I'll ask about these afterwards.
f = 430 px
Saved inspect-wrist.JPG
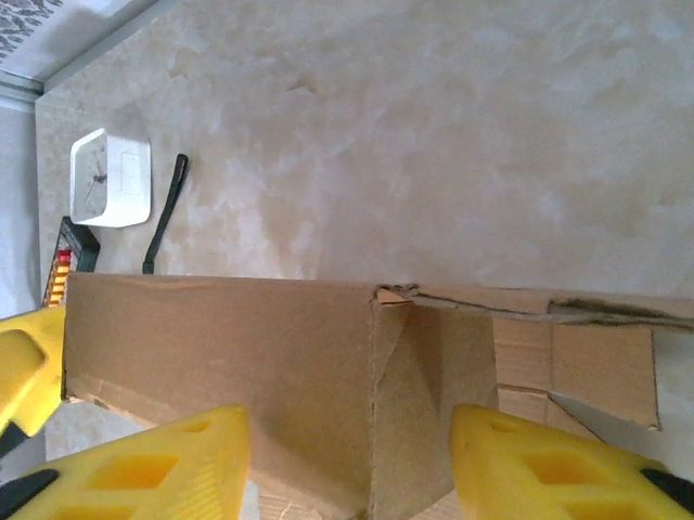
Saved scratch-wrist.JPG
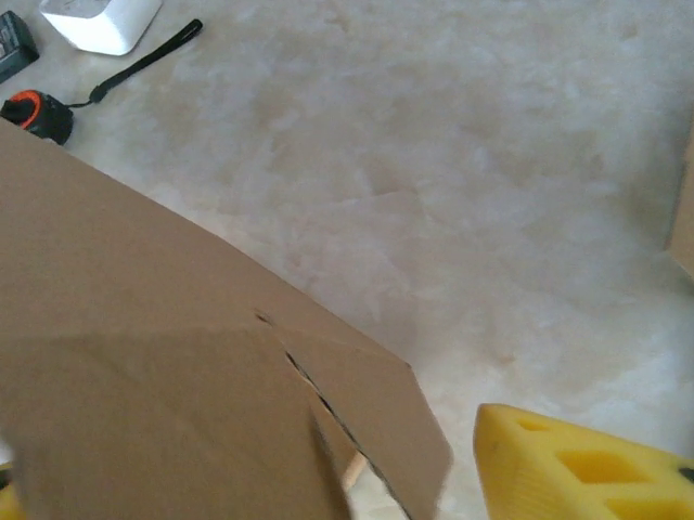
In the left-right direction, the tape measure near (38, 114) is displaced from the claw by 269 mm to the left.
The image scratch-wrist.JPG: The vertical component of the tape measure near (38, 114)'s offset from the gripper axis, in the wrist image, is 31 mm up.
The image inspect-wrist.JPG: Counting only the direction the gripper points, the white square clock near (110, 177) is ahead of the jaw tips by 307 mm.
